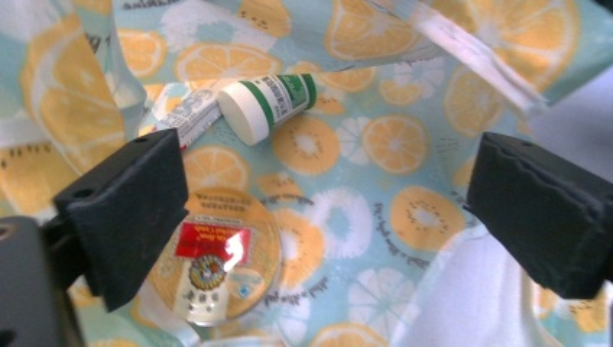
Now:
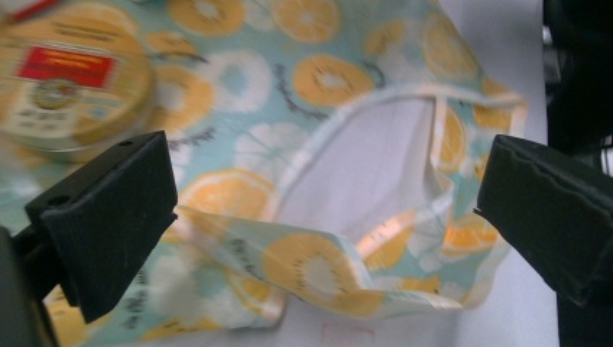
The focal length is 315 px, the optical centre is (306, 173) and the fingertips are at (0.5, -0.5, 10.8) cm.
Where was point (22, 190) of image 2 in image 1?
out of view
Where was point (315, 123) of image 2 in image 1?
[419, 272]
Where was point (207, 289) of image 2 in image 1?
out of view
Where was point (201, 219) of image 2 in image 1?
out of view
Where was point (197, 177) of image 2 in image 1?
[318, 332]
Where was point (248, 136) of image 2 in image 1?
[358, 285]
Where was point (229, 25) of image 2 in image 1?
[327, 160]
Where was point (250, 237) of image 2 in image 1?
out of view
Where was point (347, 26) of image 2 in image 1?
[434, 152]
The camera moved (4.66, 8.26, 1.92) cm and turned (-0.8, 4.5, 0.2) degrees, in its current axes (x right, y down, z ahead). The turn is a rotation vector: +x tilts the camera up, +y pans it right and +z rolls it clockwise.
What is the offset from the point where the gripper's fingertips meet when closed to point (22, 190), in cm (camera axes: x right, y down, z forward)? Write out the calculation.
Same point in image 1: out of view, so can't triangulate
Depth by eye ~ 11.6 cm
Right of the camera = (x - centre x) * depth / focal length = (22 - 306) * 11.6 / 315 = -10.5 cm
Down from the camera = (y - centre y) * depth / focal length = (190 - 173) * 11.6 / 315 = 0.6 cm
Offset = (right, down, depth) - fingertips = (-10.5, 0.6, 11.6) - (0.5, -0.5, 10.8) = (-11.0, 1.1, 0.8) cm
Between the fingers? no
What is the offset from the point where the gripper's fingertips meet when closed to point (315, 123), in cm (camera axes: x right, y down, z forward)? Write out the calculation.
Same point in image 1: (419, 272)
Lens distortion: small
Corrected for the turn = (419, 272) rotated by (0.8, -4.5, -0.2) degrees = (392, 264)
Shift in y = 264 - 123 = 141 px
Pixels from centre = 264 - 173 = 91 px
Depth = (focal length * move down - pixels from centre * move ahead) / shift = (315 * 8.26 - 91 * 1.92) / 141 = (2601.9 - 174.72) / 141 = 2427.18 / 141 = 17.2 cm
Right of the camera = (x - centre x) * depth / focal length = (315 - 306) * 17.2 / 315 = 0.5 cm
Down from the camera = (y - centre y) * depth / focal length = (123 - 173) * 17.2 / 315 = -2.7 cm
Offset = (right, down, depth) - fingertips = (0.5, -2.7, 17.2) - (0.5, -0.5, 10.8) = (0.0, -2.2, 6.4) cm
Between the fingers? no
